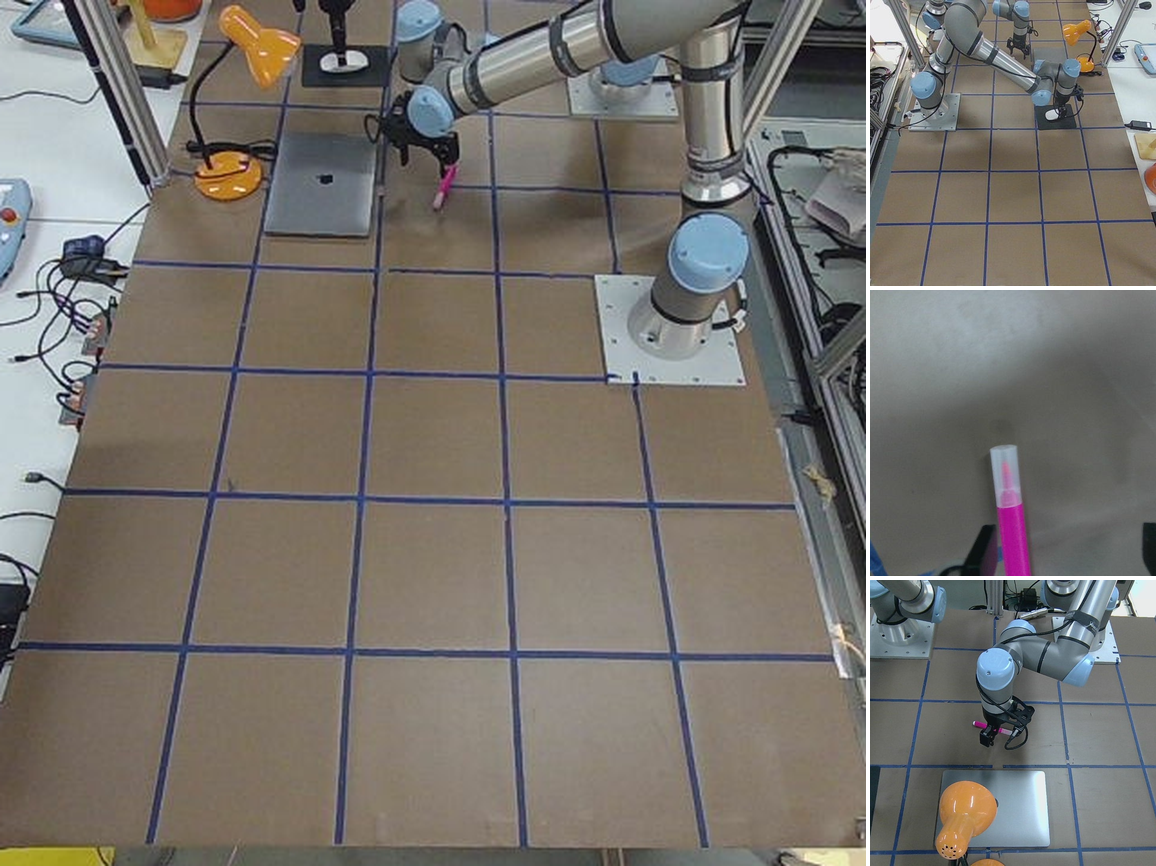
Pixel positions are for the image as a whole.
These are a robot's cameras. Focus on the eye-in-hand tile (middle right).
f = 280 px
> If the end effector travels 5 centimetres straight along where it's pointed, does it stop short of the pen near <1012, 519>?
no
> In this wrist-cam shot, is the pen near <1012, 519> on the left or the right side of the fingers?
left
